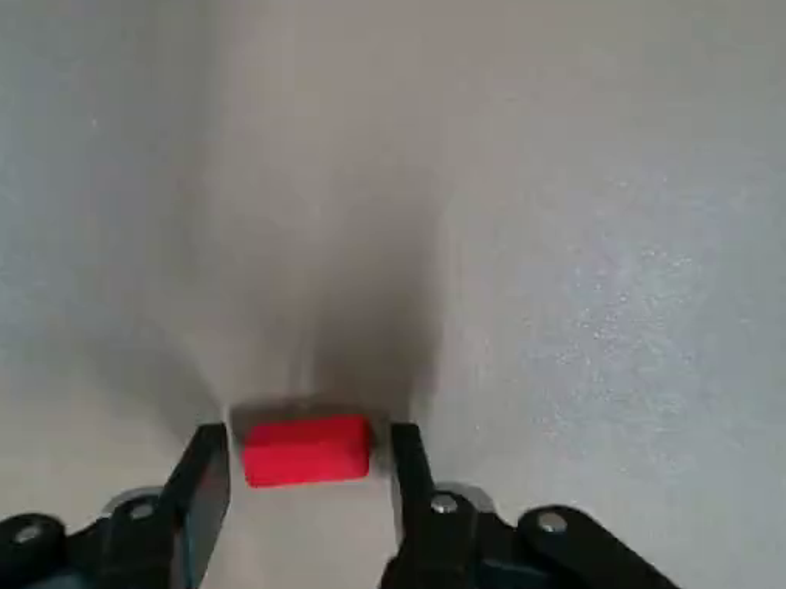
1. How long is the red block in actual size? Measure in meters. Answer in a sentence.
I'd guess 0.032 m.
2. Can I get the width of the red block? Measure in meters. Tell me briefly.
Close to 0.015 m.
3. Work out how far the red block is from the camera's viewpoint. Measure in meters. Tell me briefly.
Close to 0.150 m.
